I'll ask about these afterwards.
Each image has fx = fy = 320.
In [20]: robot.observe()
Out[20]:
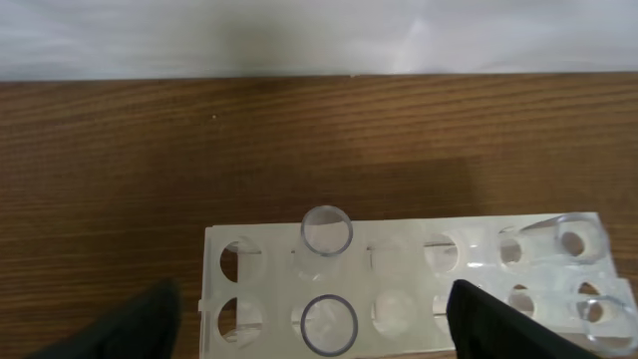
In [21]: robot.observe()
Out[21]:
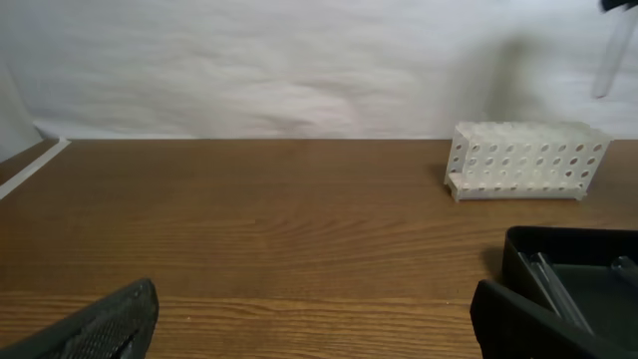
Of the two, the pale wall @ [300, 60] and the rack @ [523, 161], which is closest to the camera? the rack
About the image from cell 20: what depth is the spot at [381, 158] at 9.9 in
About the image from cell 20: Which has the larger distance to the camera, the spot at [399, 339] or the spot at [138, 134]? the spot at [138, 134]
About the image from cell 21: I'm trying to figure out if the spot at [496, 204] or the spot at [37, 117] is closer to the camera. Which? the spot at [496, 204]
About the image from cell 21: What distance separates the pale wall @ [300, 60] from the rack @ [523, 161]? 15.3 in
